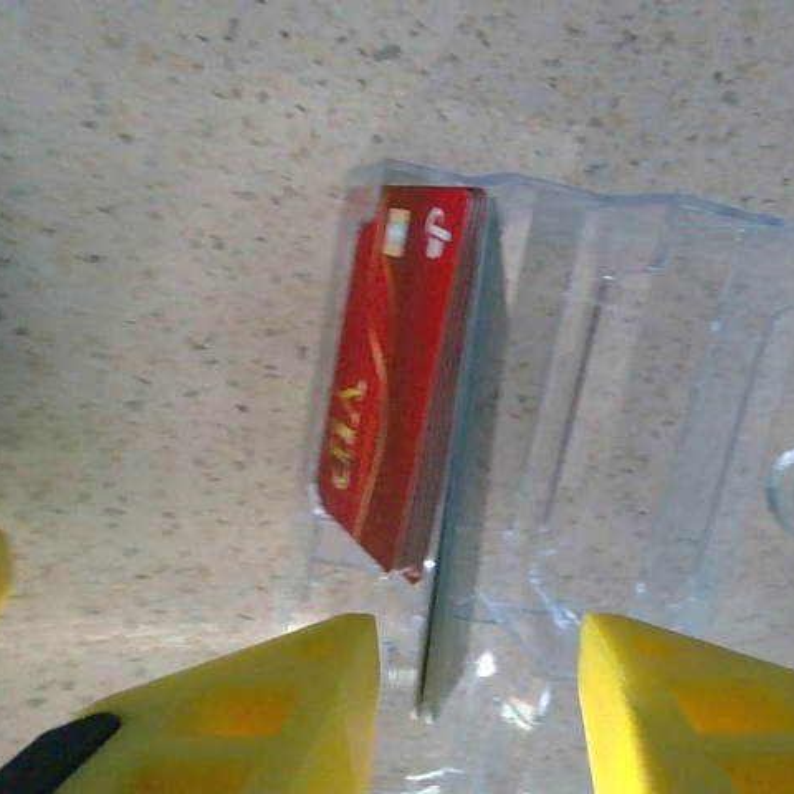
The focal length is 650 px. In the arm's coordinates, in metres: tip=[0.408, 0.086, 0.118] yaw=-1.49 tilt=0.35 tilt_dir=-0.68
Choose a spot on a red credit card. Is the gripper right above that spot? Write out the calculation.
Red credit card: at (384, 455)
Where the gripper would land: (418, 512)
Error right in the image ~ -0.005 m
Error up in the image ~ 0.010 m
Image right, in the arm's axes = (cos(yaw), sin(yaw)) = (cos(-1.49), sin(-1.49)) = (0.081, -0.997)
Image up, in the arm's axes = (-sin(yaw), cos(yaw)) = (0.997, 0.081)
Move = error right * image right + error up * image up = -0.005 * (0.081, -0.997) + 0.010 * (0.997, 0.081) = (0.010, 0.006) m
New position = tip + move = (0.408, 0.086) + (0.010, 0.006) = (0.418, 0.092) m
Length of the move = sqrt(0.010**2 + 0.006**2) = 0.012 m
Lined up (within 0.02 m)? 0.012 < 0.02, so yes
